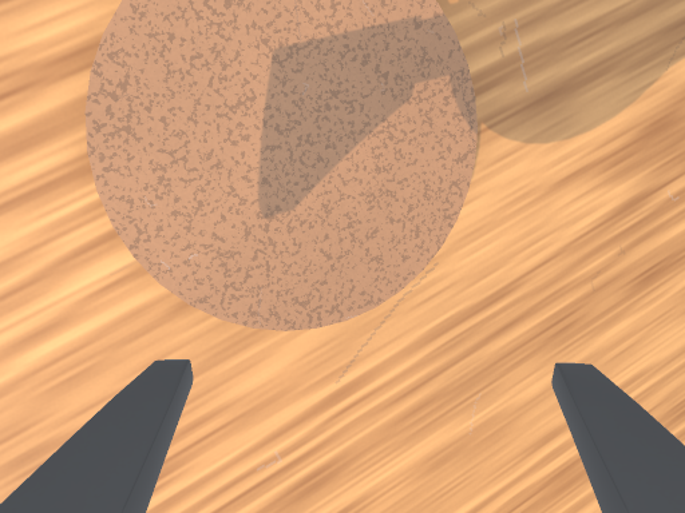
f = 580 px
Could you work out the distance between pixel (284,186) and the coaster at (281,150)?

0.8 cm

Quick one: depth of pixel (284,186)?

13.8 cm

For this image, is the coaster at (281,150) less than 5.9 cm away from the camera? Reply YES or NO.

NO

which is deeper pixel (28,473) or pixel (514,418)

pixel (514,418)

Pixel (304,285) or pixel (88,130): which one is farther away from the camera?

pixel (304,285)

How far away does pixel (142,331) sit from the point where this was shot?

13.8 cm

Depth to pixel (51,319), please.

13.0 cm

